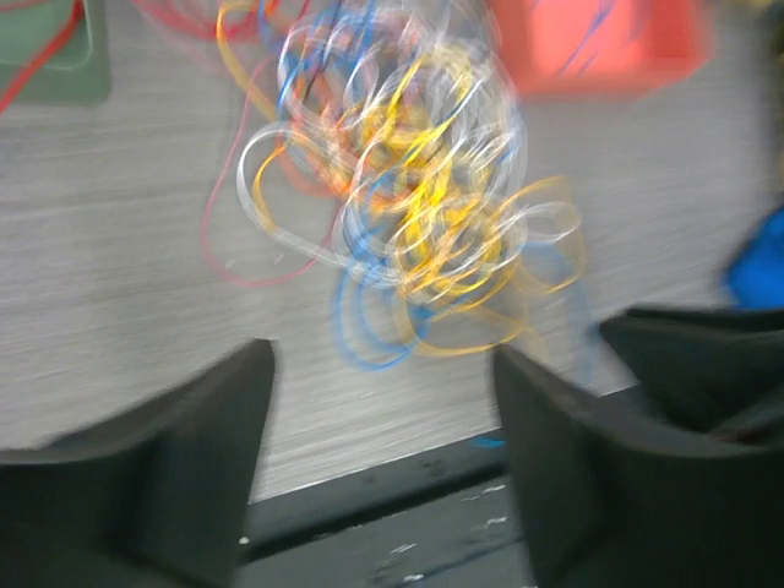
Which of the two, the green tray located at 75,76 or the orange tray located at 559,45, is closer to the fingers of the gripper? green tray
